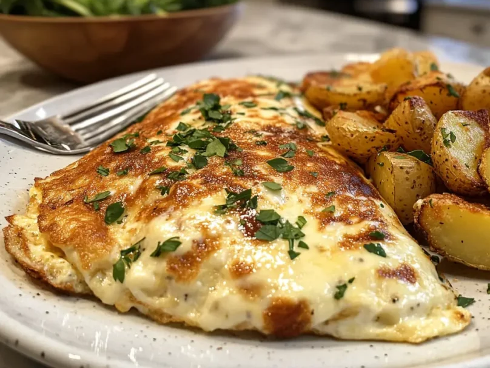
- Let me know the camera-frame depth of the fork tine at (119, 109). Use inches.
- 13.3 inches
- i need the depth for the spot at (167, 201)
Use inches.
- 8.8 inches
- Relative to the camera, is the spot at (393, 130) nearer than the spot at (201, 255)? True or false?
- false
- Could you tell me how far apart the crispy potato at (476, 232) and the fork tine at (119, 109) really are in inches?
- 7.5 inches
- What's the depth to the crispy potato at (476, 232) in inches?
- 8.9 inches
